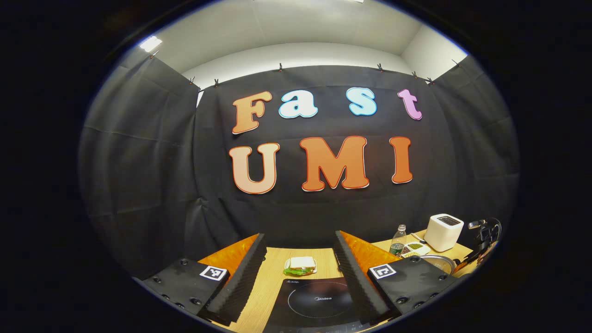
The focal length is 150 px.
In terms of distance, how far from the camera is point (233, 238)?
82.9 centimetres

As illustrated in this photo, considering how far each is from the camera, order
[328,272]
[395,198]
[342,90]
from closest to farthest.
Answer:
[328,272], [395,198], [342,90]

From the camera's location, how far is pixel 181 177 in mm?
696

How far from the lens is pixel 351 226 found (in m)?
0.694

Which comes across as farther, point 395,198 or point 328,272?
point 395,198

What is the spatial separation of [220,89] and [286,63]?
1.137 m

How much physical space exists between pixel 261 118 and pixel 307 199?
59.5cm

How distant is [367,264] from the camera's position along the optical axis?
7.3cm

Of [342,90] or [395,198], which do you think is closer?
[395,198]

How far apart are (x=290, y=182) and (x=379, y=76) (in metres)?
1.031

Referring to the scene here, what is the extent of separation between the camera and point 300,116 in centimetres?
79.2

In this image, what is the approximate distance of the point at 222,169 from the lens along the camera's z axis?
0.857 meters

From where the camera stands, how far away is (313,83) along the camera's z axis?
80.7 centimetres

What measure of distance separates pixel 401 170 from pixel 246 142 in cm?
90.4

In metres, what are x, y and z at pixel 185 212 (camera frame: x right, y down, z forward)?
(-0.637, 0.292, 0.649)

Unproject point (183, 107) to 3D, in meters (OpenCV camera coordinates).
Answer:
(-0.842, -0.519, 0.793)

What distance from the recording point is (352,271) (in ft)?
0.233

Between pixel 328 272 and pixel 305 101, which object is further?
pixel 305 101

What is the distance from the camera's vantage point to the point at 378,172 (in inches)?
26.76

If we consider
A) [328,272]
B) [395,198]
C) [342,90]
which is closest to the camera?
[328,272]

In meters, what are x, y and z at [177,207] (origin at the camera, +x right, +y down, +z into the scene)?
(-0.658, 0.256, 0.608)

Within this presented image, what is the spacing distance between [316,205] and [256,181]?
0.359 m

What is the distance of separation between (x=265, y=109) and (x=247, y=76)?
0.470 meters
